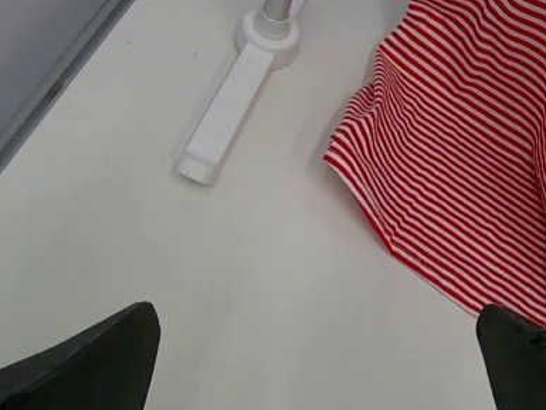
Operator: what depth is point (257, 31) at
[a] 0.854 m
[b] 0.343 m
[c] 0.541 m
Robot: [c]
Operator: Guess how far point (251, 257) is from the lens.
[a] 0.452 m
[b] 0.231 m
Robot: [a]
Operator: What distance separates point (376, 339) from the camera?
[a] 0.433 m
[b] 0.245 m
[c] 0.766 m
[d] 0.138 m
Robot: [a]
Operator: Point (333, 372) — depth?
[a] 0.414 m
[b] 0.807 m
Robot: [a]
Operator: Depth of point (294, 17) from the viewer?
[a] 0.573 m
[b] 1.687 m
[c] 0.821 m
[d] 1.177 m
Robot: [a]
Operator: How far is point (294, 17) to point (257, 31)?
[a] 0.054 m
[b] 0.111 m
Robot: [a]
